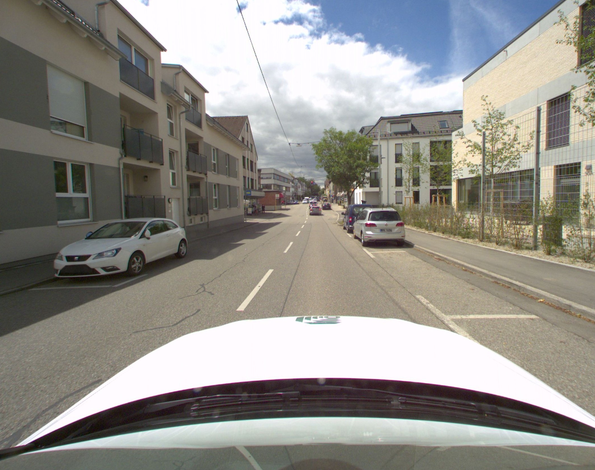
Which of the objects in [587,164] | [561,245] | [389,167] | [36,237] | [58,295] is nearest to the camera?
[58,295]

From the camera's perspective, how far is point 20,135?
25.9ft

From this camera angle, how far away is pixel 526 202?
7458 millimetres

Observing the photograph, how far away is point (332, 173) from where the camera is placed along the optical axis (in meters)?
22.2

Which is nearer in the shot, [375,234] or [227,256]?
[227,256]

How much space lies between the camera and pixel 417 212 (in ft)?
52.5

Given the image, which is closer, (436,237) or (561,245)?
(561,245)

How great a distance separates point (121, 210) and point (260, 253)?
21.3 ft

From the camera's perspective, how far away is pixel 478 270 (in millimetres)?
6250

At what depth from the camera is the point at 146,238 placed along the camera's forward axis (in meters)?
7.67

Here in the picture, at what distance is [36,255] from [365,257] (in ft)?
32.3

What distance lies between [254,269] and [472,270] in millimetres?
5438

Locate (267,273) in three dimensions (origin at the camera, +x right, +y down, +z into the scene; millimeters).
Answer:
(-708, 917, 6877)

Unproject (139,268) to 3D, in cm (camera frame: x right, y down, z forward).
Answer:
(-404, 82, 742)

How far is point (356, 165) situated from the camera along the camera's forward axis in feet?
69.0

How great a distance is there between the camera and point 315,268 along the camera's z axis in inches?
291

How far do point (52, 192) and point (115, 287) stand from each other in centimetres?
534

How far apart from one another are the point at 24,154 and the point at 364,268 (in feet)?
32.9

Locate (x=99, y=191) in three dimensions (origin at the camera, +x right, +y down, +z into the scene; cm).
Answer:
(-745, -167, 1075)

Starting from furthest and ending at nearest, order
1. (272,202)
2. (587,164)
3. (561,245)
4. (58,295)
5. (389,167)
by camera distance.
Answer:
(272,202) > (389,167) > (587,164) > (561,245) > (58,295)

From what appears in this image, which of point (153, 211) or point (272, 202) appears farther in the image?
point (272, 202)

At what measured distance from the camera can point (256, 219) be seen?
3513cm

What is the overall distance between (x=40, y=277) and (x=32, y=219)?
2.54 m
